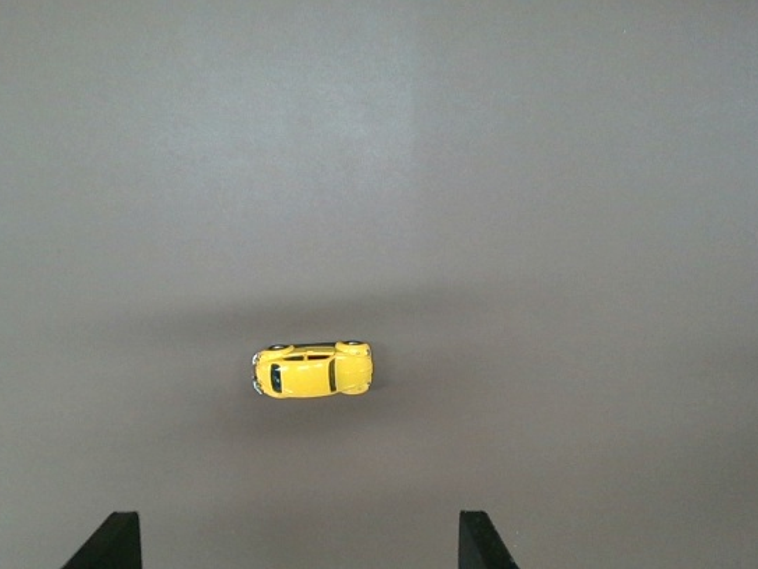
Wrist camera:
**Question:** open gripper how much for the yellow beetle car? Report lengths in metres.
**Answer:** Something like 0.047 m.

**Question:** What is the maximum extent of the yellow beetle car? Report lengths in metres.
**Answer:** I'd put the yellow beetle car at 0.108 m.

